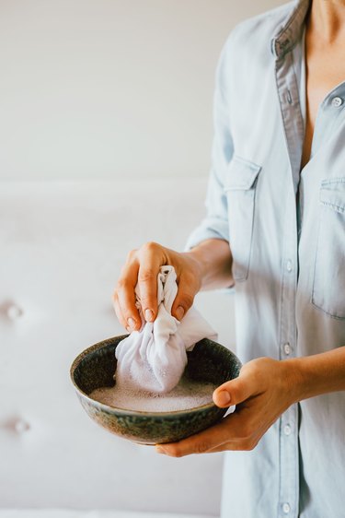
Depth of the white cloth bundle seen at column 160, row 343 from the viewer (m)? 0.779 m, roughly.
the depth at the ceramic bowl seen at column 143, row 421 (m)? The ceramic bowl seen at column 143, row 421 sits about 0.684 m away.
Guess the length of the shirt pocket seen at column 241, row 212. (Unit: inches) 6.1 in end to end.
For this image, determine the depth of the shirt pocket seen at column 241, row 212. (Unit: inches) Its depth is about 36.7 in.
